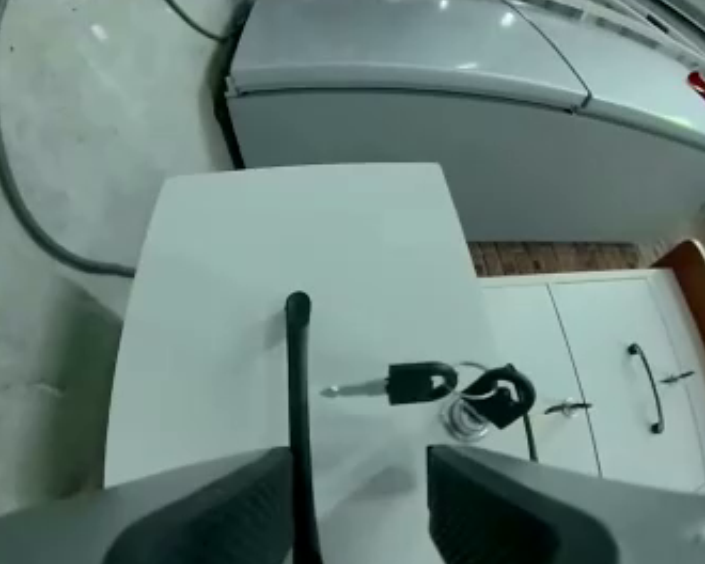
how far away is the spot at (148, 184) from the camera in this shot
roughly 0.292 m
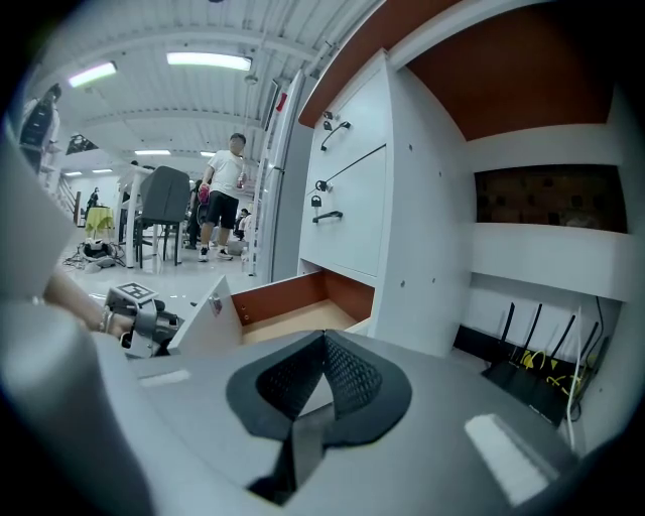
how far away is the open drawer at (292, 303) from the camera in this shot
roughly 0.418 m
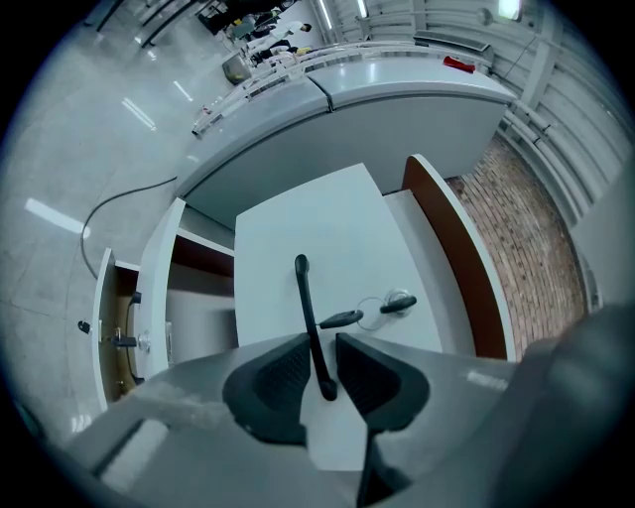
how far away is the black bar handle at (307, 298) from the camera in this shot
roughly 0.115 m
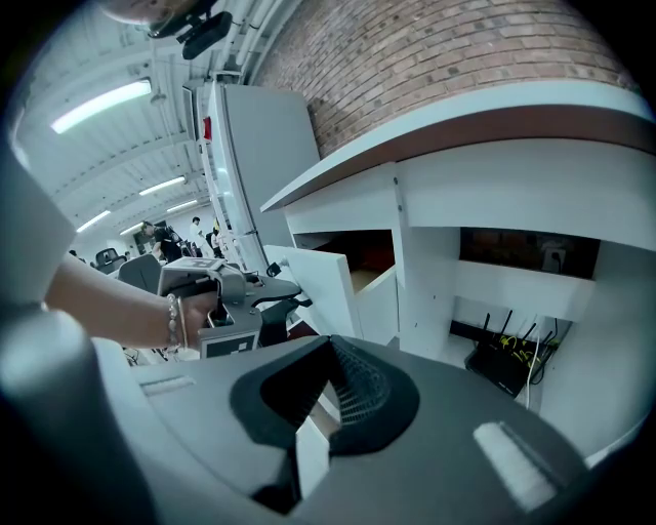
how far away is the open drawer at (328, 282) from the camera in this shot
roughly 0.175 m
